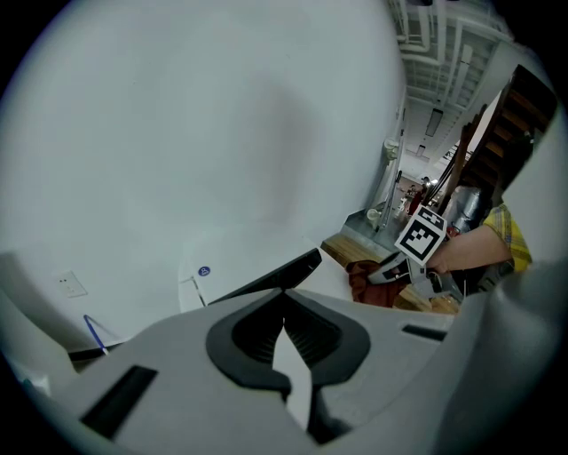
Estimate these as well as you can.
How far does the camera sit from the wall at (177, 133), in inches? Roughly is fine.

7

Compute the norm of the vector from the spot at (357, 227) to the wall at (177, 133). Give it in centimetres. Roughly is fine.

143

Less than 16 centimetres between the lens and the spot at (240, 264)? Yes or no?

No.

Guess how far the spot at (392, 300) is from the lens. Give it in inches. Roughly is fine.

9

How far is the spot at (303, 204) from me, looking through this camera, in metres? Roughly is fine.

0.59

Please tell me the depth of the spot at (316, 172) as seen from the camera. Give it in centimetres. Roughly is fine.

54

